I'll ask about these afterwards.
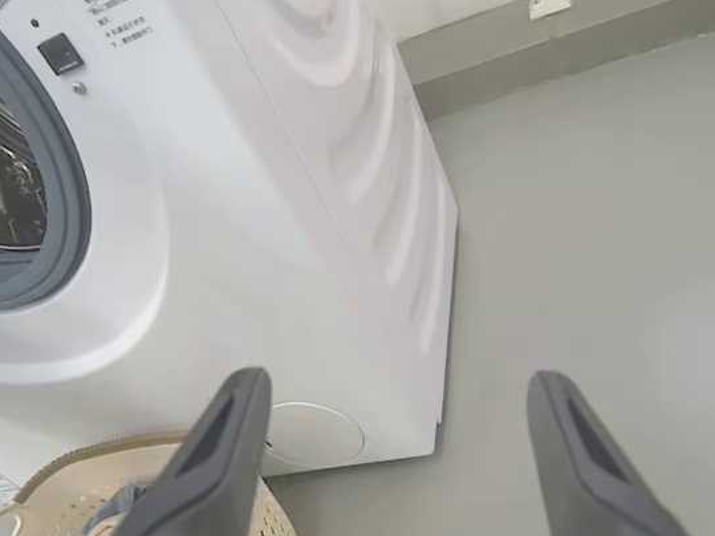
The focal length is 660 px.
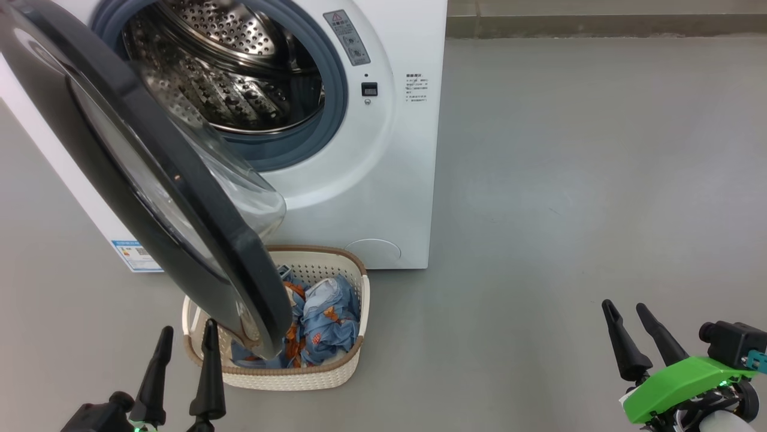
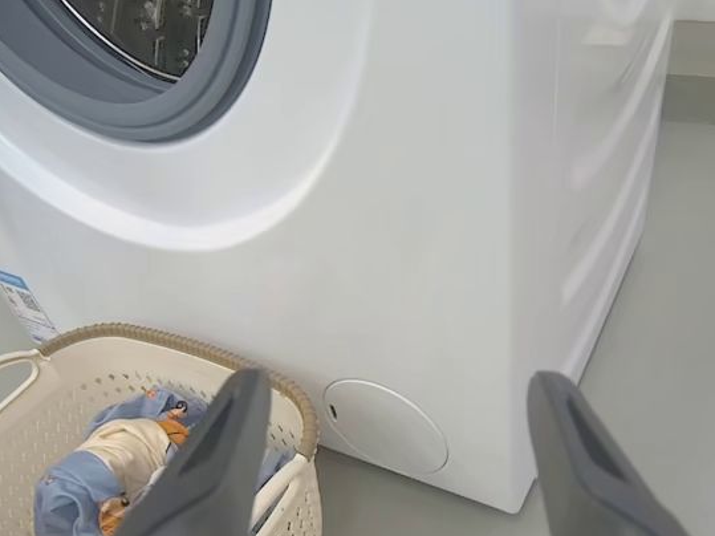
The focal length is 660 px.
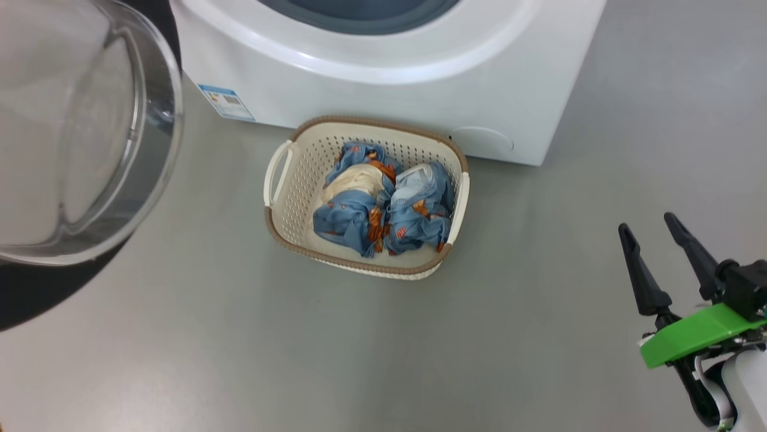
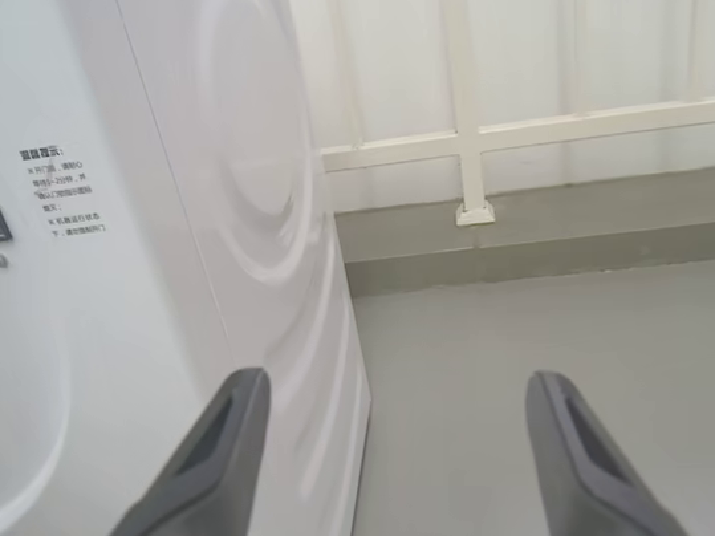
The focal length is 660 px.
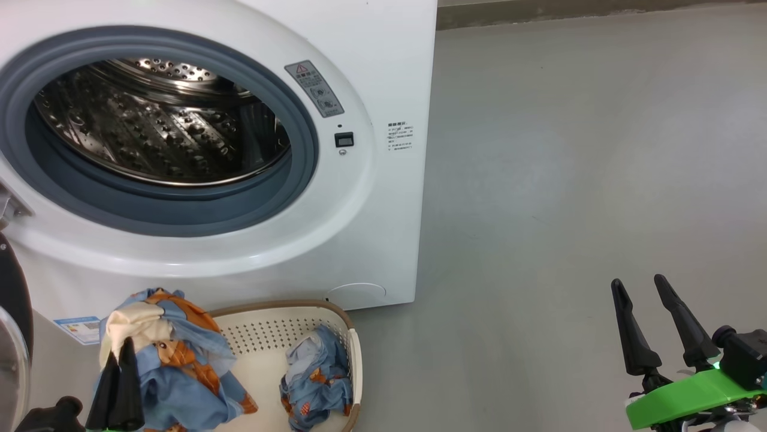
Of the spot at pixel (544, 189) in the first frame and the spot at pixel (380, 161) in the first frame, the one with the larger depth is the spot at pixel (544, 189) in the first frame.
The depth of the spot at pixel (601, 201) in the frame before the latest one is 1.282 metres.
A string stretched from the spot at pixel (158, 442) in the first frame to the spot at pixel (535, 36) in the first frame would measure 0.951 metres.
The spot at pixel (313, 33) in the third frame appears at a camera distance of 0.358 metres.
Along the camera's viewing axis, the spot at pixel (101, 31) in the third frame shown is 0.574 metres out.
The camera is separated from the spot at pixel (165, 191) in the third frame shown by 0.501 metres.
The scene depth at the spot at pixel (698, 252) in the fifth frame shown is 1.133 metres.
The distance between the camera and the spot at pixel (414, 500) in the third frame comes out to 0.544 metres.
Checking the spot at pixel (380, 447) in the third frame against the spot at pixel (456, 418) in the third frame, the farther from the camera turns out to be the spot at pixel (380, 447) in the third frame.
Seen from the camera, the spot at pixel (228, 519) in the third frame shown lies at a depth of 0.083 metres.
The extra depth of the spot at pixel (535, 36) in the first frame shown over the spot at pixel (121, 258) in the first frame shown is 0.650 metres.
